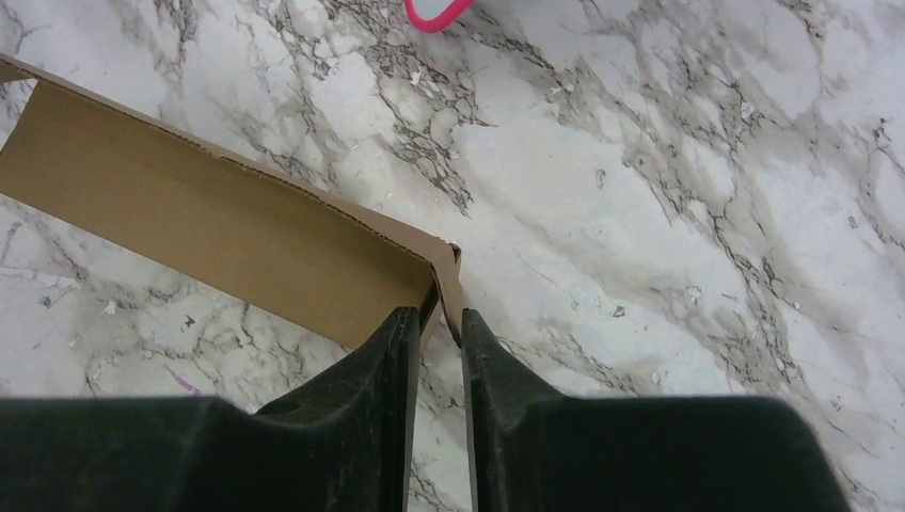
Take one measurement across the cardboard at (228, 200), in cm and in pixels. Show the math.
Real span ~ 4.8 cm
Edge pixels: (195, 278), (246, 159)
Apparent span = sqrt((246 - 195)**2 + (278 - 159)**2) = 129 px
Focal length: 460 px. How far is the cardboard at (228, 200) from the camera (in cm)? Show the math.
Depth = focal length * real span / apparent span = 460 * 4.8 / 129 = 17.1 cm
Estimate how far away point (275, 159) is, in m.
0.275
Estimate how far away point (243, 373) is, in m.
0.256
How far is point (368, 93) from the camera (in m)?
0.282
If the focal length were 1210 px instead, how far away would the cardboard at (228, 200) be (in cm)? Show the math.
Depth = focal length * real span / apparent span = 1210 * 4.8 / 129 = 45.0 cm
